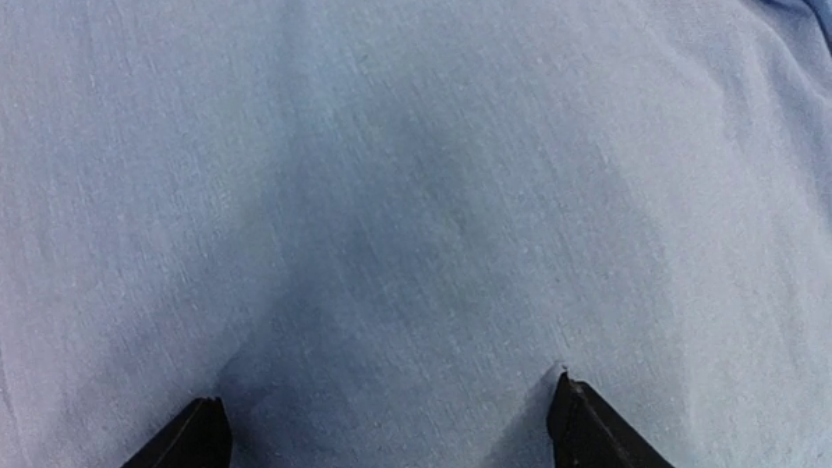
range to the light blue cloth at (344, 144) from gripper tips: 6 centimetres
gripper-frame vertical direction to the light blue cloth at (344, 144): up
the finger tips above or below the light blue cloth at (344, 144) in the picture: below
